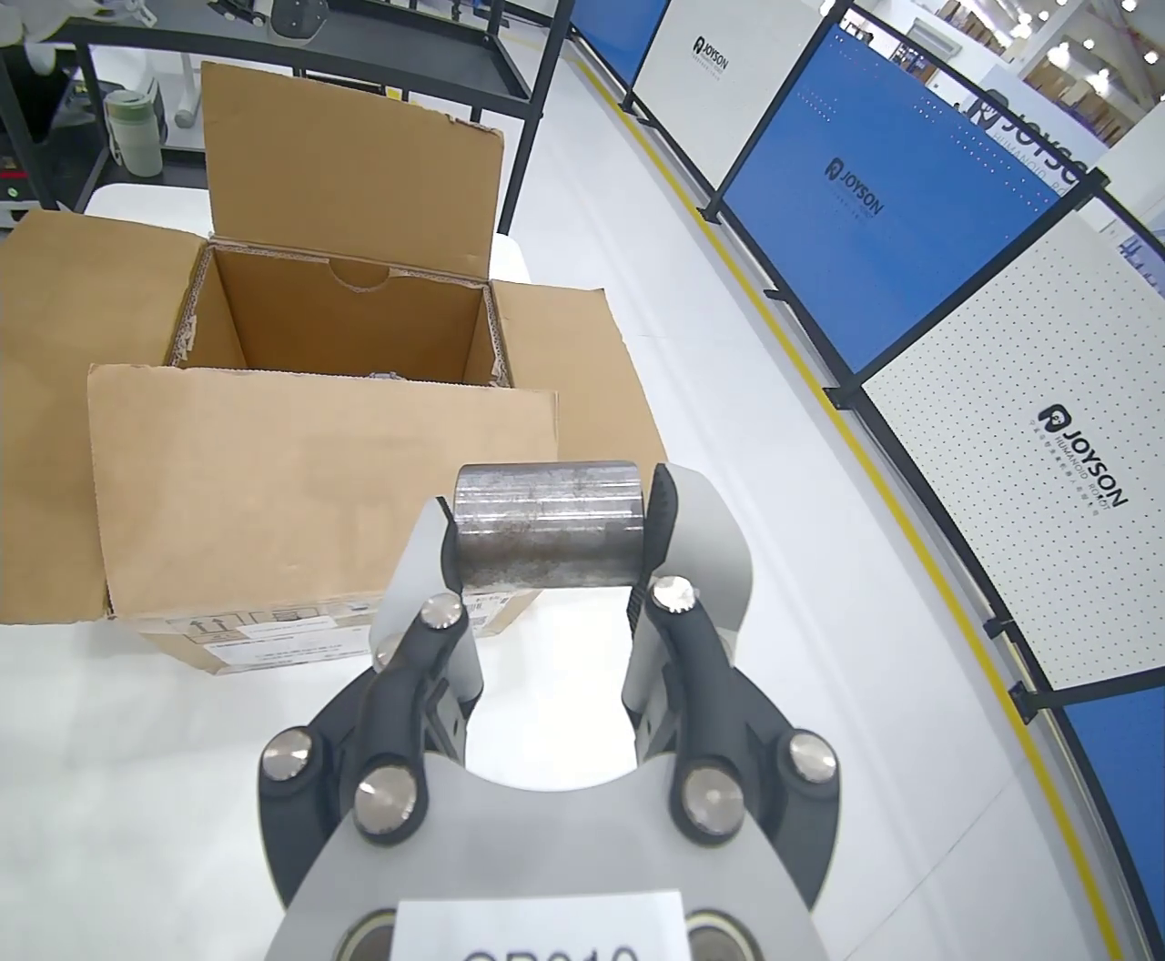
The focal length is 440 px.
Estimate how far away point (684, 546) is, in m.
0.096
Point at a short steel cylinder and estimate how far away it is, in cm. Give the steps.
Pixel: (545, 548)
Endpoints: (445, 530), (643, 525)
Size in pixels = √((643 − 445)² + (530 − 525)²) = 198 px
True size ≈ 5.0 cm
Depth = focal length × true size / size in pixels = 440 × 5.0 / 198 = 11.1 cm
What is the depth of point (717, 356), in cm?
186.7
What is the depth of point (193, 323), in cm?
29.1
